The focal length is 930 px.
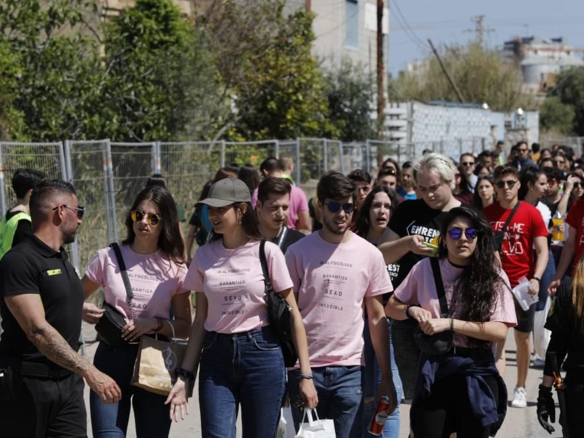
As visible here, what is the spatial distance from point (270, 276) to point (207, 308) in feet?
1.25

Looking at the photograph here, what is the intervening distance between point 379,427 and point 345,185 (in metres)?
1.34

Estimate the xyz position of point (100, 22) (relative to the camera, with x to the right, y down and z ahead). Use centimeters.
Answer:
(-405, -416, 1965)

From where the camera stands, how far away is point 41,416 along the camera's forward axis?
4.41 meters

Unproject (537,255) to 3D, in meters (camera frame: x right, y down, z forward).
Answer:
(2.10, 0.31, 7.87)

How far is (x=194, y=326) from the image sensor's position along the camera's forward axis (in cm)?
489

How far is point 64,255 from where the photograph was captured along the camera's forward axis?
4.70 metres

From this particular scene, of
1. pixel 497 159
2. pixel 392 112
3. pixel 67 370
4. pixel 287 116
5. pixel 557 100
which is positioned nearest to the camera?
pixel 67 370

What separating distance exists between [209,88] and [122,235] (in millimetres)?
9017

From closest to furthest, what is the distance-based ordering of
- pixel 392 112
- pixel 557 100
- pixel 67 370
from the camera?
pixel 67 370 → pixel 392 112 → pixel 557 100

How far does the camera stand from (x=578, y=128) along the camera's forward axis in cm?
7341

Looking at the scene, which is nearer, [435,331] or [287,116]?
[435,331]

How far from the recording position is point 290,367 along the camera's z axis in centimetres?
487

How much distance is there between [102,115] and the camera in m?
16.9

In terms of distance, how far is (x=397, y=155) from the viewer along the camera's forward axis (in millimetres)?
24015

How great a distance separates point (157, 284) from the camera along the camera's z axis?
16.3ft

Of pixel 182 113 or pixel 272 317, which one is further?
pixel 182 113

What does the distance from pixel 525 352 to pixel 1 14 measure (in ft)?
38.7

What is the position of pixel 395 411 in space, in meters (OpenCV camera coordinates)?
(0.60, 1.13, 5.42)

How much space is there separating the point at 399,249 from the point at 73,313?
2053mm

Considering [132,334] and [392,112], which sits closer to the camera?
[132,334]

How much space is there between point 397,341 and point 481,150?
2641 centimetres

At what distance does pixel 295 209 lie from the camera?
9.71m
